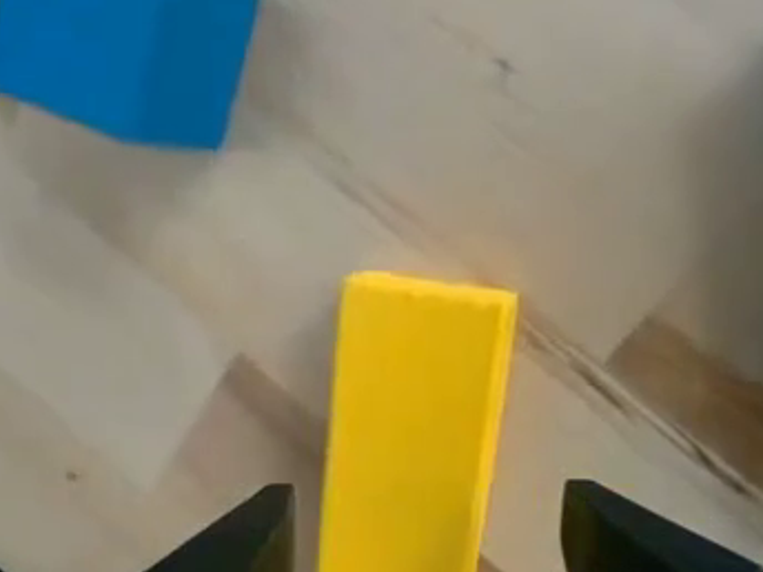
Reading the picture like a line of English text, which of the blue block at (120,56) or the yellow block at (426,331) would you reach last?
the yellow block
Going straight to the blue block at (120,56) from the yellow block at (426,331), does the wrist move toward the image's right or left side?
left
